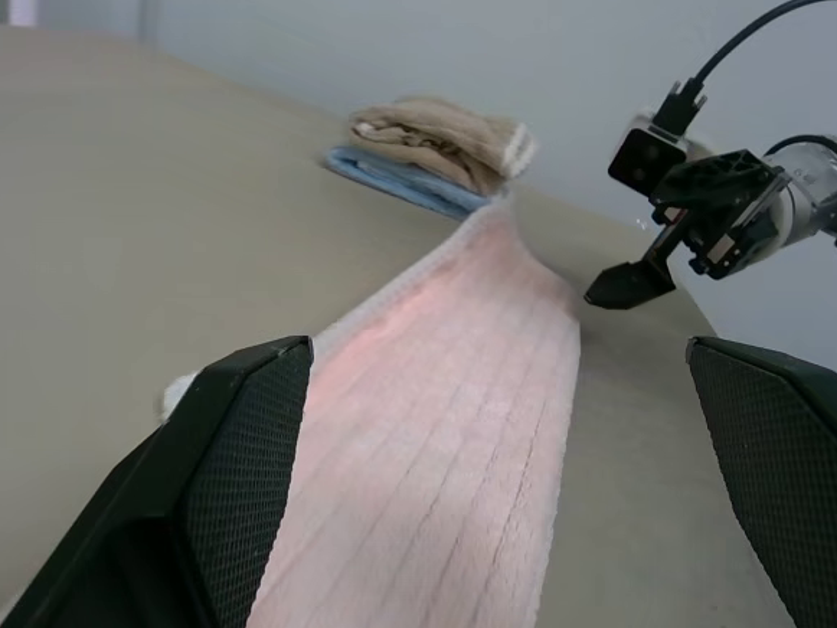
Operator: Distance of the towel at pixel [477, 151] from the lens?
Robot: 45.8 cm
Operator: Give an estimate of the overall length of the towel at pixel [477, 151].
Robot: 14.1 cm
